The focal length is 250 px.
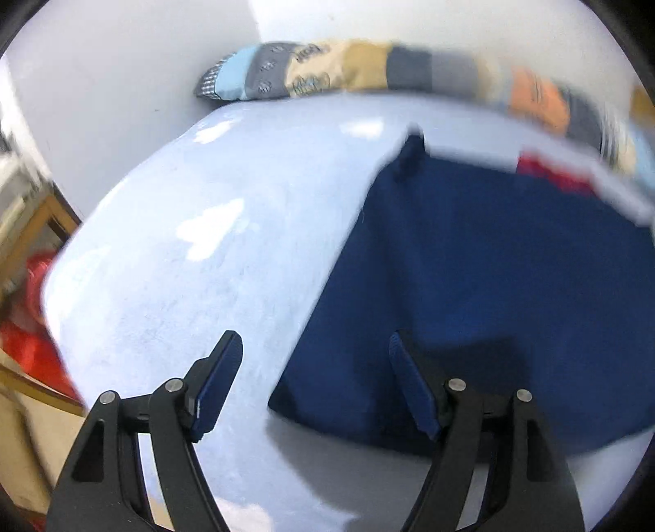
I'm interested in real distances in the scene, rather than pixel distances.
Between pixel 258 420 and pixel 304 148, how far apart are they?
0.333m

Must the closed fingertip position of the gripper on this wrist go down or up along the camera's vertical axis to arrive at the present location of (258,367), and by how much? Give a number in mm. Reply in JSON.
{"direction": "down", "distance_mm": 32}

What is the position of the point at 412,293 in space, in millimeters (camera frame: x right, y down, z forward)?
(62, 17, 151)

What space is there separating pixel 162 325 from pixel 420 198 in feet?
0.808

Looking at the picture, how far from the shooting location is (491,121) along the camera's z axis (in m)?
0.352

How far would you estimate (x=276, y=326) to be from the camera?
0.564ft

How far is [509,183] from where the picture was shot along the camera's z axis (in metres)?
0.187

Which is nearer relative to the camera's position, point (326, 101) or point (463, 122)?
point (463, 122)

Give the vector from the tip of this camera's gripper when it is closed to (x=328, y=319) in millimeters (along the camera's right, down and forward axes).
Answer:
(9, -3, 23)

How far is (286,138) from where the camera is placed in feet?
1.225

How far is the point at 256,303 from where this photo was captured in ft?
0.614

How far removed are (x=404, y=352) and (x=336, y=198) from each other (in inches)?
7.31

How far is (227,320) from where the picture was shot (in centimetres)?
18.2

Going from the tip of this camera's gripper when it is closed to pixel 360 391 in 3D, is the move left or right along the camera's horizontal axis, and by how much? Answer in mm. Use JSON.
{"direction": "right", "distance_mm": 24}

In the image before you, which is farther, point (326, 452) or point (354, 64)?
point (354, 64)

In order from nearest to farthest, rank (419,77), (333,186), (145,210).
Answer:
1. (333,186)
2. (145,210)
3. (419,77)

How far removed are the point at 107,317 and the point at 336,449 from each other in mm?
259

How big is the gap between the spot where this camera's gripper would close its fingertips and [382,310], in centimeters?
4.6

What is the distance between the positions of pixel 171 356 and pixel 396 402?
166 millimetres

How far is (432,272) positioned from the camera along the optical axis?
0.510 feet

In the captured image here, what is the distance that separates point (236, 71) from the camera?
552 millimetres

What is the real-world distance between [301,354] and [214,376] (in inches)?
2.81

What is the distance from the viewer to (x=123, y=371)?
16.2 cm

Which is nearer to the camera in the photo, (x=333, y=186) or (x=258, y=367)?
(x=258, y=367)

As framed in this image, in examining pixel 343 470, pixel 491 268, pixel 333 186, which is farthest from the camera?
pixel 333 186

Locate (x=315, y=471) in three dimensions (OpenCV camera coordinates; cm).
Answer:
(0.0, 11.5, 10.8)

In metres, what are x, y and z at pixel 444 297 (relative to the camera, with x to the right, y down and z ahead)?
(0.082, 0.019, 0.145)
